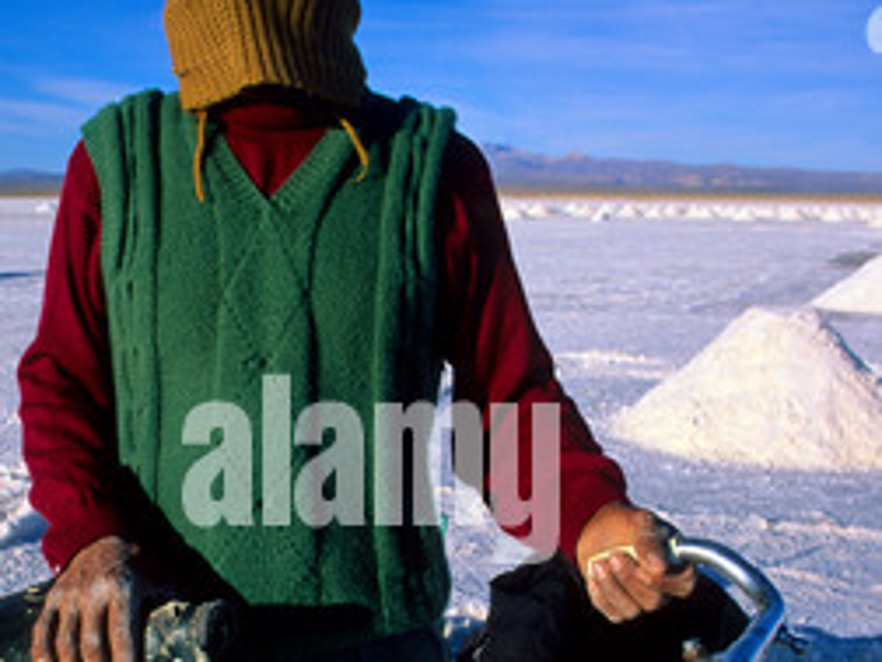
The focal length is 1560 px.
What's the camera depth reading for the knitted face mask seen at <267, 36> (metres)? Round it. Just the number.
1.4

